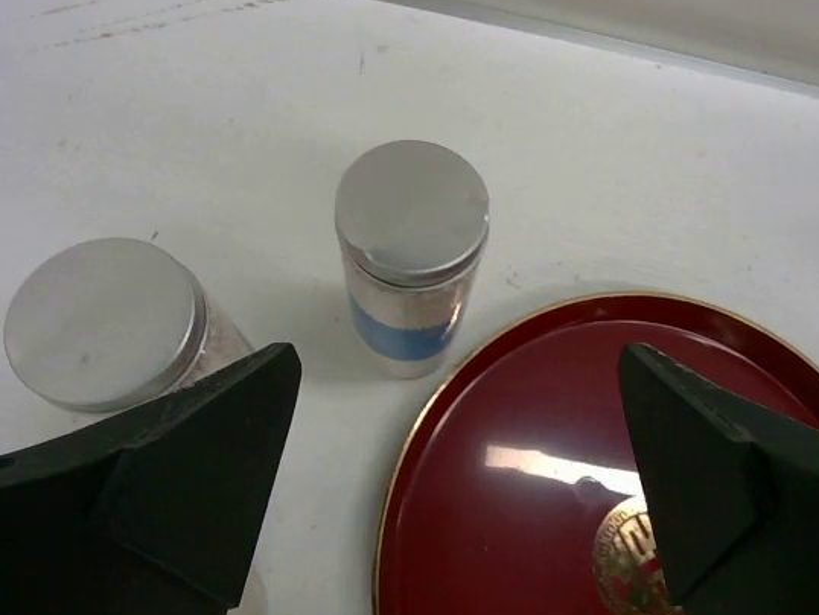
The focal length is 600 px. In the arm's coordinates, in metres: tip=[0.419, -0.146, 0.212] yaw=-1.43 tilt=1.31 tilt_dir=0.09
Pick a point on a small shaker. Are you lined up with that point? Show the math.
Small shaker: pixel (411, 203)
Spot straight below the gripper: (412, 463)
Gap right in the picture ~ -0.012 m
Gap up in the picture ~ 0.075 m
Picture right, in the arm's axes = (cos(yaw), sin(yaw)) = (cos(-1.43), sin(-1.43)) = (0.140, -0.990)
Picture up, in the arm's axes = (-sin(yaw), cos(yaw)) = (0.990, 0.140)
Move = gap right * picture right + gap up * picture up = -0.012 * (0.140, -0.990) + 0.075 * (0.990, 0.140) = (0.073, 0.022) m
Target = tip + move = (0.419, -0.146) + (0.073, 0.022) = (0.492, -0.124) m
Distance to move = sqrt(0.073**2 + 0.022**2) = 0.076 m
Lined up (within 0.02 m)? 0.076 >= 0.02, so no
